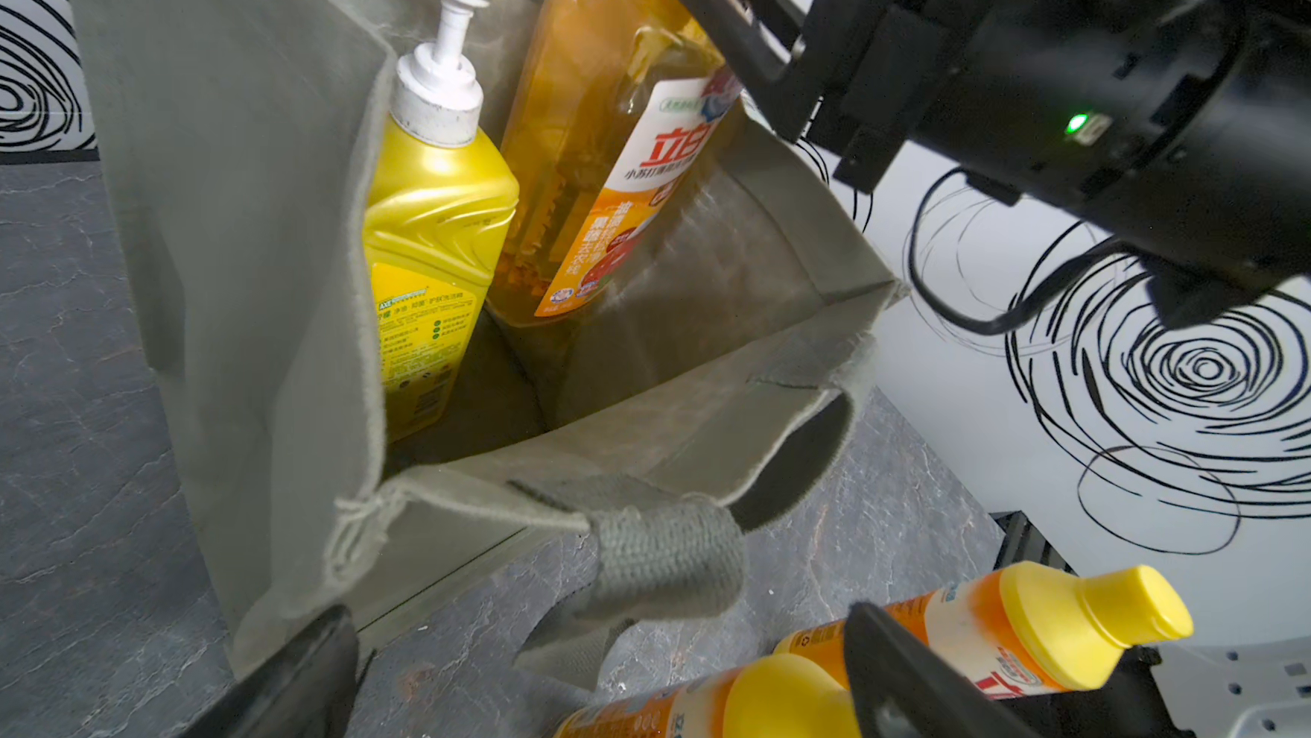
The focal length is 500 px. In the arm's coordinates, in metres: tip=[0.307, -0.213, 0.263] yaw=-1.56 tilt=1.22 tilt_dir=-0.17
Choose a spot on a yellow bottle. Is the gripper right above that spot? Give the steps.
Yellow bottle: pixel (436, 219)
Spot straight below the gripper: (397, 733)
Gap right in the picture ≈ -0.050 m (measured in the arm's xy plane; from this camera angle, the point appears right of the landing spot)
Gap up in the picture ≈ 0.153 m
Picture right, in the arm's axes = (cos(yaw), sin(yaw)) = (cos(-1.56), sin(-1.56)) = (0.011, -1.000)
Picture up, in the arm's axes = (-sin(yaw), cos(yaw)) = (1.000, 0.011)
Move = gap right * picture right + gap up * picture up = -0.050 * (0.011, -1.000) + 0.153 * (1.000, 0.011) = (0.152, 0.052) m
New position = tip + move = (0.307, -0.213) + (0.152, 0.052) = (0.459, -0.161) m
Distance to move = sqrt(0.152^2 + 0.052^2) = 0.161 m
Lined up (within 0.02 m)? 0.161 >= 0.02, so no
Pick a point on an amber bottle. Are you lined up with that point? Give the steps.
Amber bottle: pixel (585, 118)
Spot straight below the gripper: (397, 733)
Gap right in the picture ≈ -0.004 m
Gap up in the picture ≈ 0.185 m
Picture right, in the arm's axes = (cos(yaw), sin(yaw)) = (cos(-1.56), sin(-1.56)) = (0.011, -1.000)
Picture up, in the arm's axes = (-sin(yaw), cos(yaw)) = (1.000, 0.011)
Move = gap right * picture right + gap up * picture up = -0.004 * (0.011, -1.000) + 0.185 * (1.000, 0.011) = (0.185, 0.006) m
New position = tip + move = (0.307, -0.213) + (0.185, 0.006) = (0.492, -0.207) m
Distance to move = sqrt(0.185^2 + 0.006^2) = 0.185 m
Lined up (within 0.02 m)? 0.185 >= 0.02, so no
